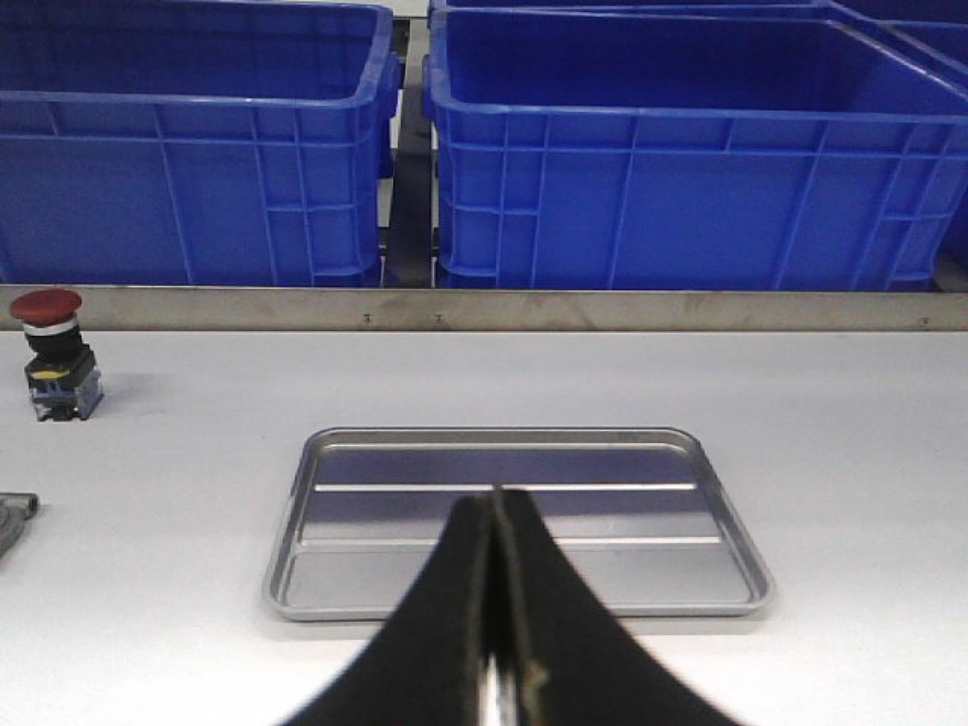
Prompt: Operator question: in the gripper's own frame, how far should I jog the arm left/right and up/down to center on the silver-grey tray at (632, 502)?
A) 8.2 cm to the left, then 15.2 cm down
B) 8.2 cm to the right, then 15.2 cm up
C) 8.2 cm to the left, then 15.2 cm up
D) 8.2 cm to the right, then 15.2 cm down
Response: D

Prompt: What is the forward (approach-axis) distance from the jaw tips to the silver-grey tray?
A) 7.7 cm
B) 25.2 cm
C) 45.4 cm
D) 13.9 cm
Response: B

